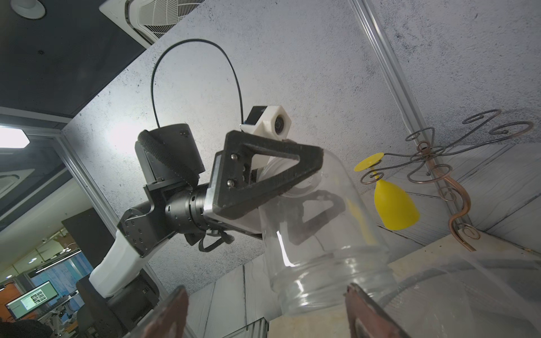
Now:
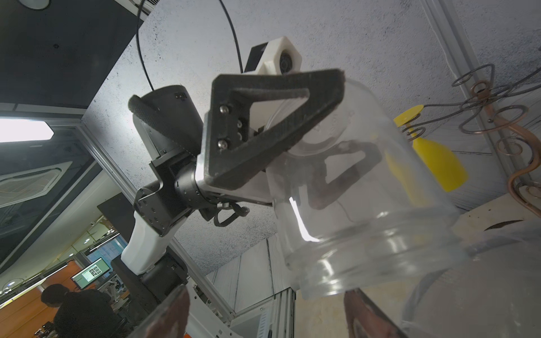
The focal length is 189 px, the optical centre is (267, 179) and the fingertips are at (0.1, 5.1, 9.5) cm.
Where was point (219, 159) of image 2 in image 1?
[227, 194]
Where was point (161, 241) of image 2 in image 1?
[139, 262]
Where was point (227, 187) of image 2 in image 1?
[229, 217]
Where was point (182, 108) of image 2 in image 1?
[185, 143]
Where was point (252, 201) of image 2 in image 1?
[241, 231]
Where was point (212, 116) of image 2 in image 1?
[224, 160]
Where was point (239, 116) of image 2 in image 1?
[244, 162]
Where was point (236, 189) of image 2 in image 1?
[234, 219]
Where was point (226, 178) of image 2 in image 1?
[231, 209]
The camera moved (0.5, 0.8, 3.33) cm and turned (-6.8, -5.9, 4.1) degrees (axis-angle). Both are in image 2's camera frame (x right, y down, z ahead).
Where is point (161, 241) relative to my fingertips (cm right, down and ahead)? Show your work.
In image 1: (139, 262)
Lens distortion: small
With the camera's turn undone = (139, 262) rotated by (6.8, 5.9, -4.1) degrees = (175, 240)
Disparity in x = 175 - 161 = 14 px
Pixels from centre = 175 - 267 = -92 px
Depth = (focal length * move right - pixels from centre * move ahead) / disparity = (189 * 0.5 - (-92) * 3.33) / 14 = (94.5 - (-306.36)) / 14 = 400.86 / 14 = 28.6 cm
Right of the camera ≈ -16.1 cm
Down from the camera ≈ 8.6 cm
Offset = (right, down, depth) - fingertips = (-16.1, 8.6, 28.6) - (0.1, 5.1, 9.5) = (-16.2, 3.5, 19.1) cm
Between the fingers? no
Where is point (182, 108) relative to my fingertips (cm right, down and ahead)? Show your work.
In image 1: (185, 143)
Lens distortion: small, but non-square pixels can throw off triangulation
Depth ≈ 18.6 cm
Right of the camera ≈ -8.3 cm
Down from the camera ≈ -6.6 cm
Offset = (right, down, depth) - fingertips = (-8.3, -6.6, 18.6) - (0.1, 5.1, 9.5) = (-8.4, -11.7, 9.1) cm
Between the fingers? no
